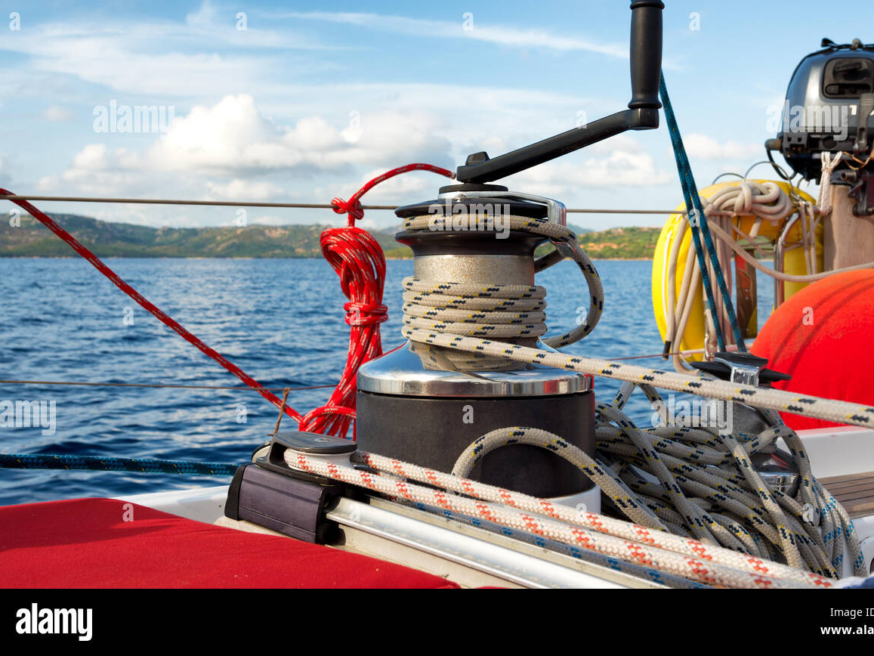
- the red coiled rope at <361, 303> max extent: 1.1 feet
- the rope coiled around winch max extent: 0.6 feet
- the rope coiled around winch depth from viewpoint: 3.8 feet
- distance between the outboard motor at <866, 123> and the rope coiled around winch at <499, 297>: 5.5 feet
